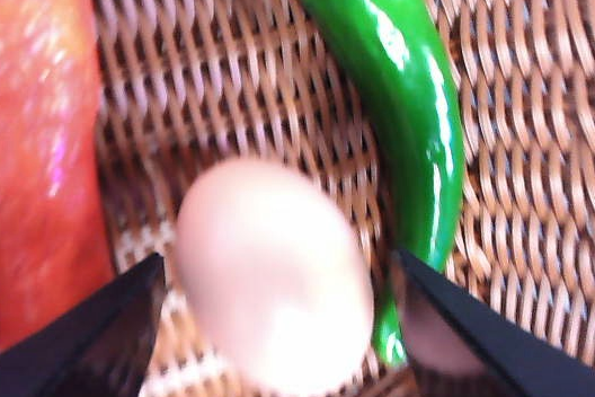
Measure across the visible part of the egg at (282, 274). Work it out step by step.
Real size ≈ 4.3 cm
Edge pixels: (194, 315), (358, 239)
Size in pixels = sqrt((358 - 194)^2 + (315 - 239)^2) = 181 px
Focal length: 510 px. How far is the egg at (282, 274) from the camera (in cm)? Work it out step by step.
Depth = focal length * real size / size in pixels = 510 * 4.3 / 181 = 12.1 cm
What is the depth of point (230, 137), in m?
0.148
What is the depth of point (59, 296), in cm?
11.1
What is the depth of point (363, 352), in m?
0.124
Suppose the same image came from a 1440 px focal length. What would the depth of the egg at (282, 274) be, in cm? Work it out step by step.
Depth = focal length * real size / size in pixels = 1440 * 4.3 / 181 = 34.2 cm
